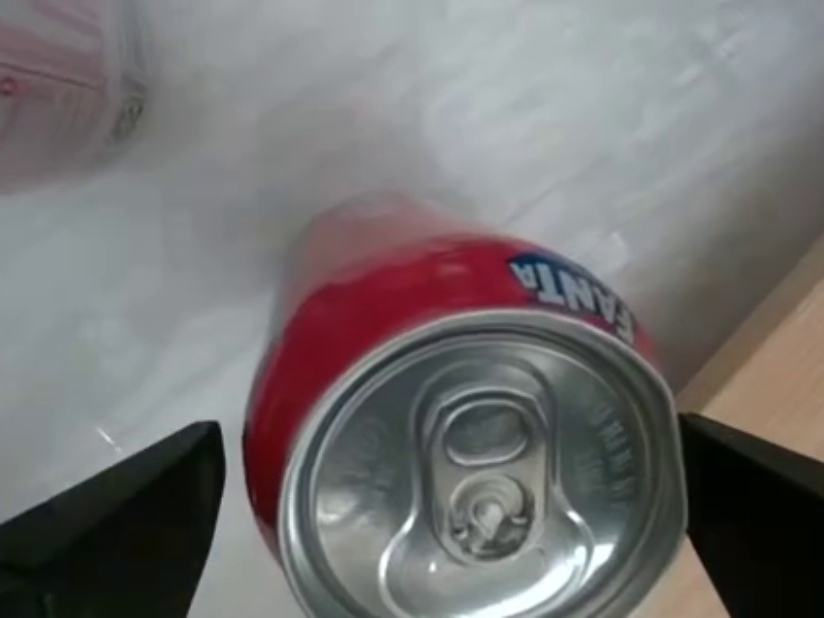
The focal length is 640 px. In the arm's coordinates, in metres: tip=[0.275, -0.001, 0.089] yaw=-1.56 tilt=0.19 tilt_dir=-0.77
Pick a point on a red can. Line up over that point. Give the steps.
Red can: pixel (461, 438)
Spot straight below the gripper: (436, 459)
Offset right in the image ~ -0.002 m
Offset up in the image ~ 0.012 m
Image right, in the arm's axes = (cos(yaw), sin(yaw)) = (cos(-1.56), sin(-1.56)) = (0.011, -1.000)
Image up, in the arm's axes = (-sin(yaw), cos(yaw)) = (1.000, 0.011)
Move = offset right * image right + offset up * image up = -0.002 * (0.011, -1.000) + 0.012 * (1.000, 0.011) = (0.012, 0.002) m
Goal = tip + move = (0.275, -0.001) + (0.012, 0.002) = (0.287, 0.001) m
Distance to move = sqrt(0.012**2 + 0.002**2) = 0.012 m
Lined up before moving (within 0.02 m)? 0.012 < 0.02, so yes
